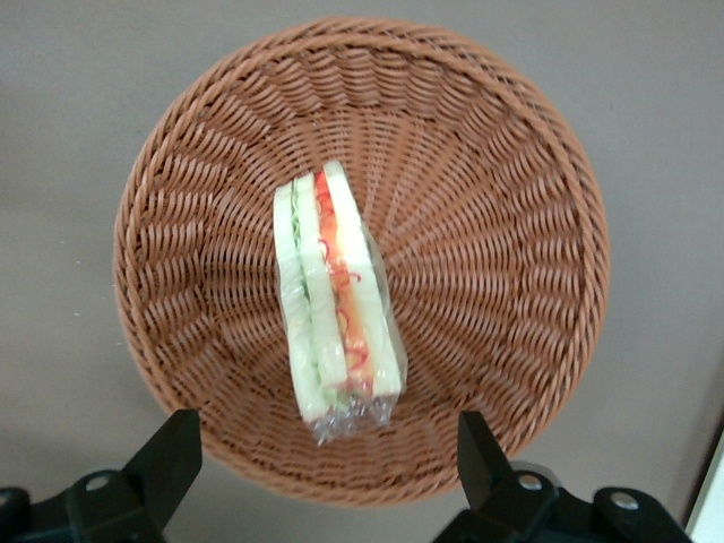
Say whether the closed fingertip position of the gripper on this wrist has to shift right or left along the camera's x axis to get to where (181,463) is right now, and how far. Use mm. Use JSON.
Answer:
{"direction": "left", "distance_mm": 44}

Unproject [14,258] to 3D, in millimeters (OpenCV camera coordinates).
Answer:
(-250, -14, 311)

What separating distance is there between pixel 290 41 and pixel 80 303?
9.29 inches

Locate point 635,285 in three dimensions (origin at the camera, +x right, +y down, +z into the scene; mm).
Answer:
(195, 6, 314)

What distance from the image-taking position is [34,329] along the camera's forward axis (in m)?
0.32

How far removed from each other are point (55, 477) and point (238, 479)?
0.14 meters

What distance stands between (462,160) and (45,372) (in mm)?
338

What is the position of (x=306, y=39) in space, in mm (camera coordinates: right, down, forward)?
(-32, -128, 234)

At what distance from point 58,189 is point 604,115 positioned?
0.38m

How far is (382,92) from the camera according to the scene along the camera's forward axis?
26.9cm

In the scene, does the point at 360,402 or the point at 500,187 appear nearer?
the point at 360,402

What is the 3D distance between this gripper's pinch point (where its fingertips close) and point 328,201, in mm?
127

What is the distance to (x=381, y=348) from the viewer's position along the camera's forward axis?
20.0cm

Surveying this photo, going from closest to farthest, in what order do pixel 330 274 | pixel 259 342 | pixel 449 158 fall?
1. pixel 330 274
2. pixel 449 158
3. pixel 259 342

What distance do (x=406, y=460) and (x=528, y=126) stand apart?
0.730 feet

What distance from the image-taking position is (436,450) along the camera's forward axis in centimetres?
29.2

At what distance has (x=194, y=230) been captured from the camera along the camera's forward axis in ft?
0.95

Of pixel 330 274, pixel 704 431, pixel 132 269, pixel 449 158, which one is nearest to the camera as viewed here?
pixel 330 274

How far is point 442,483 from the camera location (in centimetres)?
28.0

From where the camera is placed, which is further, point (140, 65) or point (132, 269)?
point (140, 65)

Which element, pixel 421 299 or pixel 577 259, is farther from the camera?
pixel 421 299

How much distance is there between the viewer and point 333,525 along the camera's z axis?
348 millimetres

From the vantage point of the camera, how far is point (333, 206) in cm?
24.6

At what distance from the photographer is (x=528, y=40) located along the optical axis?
0.29 metres

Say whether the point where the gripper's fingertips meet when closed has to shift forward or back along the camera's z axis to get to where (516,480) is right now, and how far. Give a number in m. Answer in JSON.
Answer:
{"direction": "back", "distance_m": 0.058}

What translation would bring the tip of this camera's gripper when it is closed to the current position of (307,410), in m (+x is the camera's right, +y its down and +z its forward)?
(-0.013, 0.006, 0.030)

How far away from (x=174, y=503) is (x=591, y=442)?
31.5 centimetres
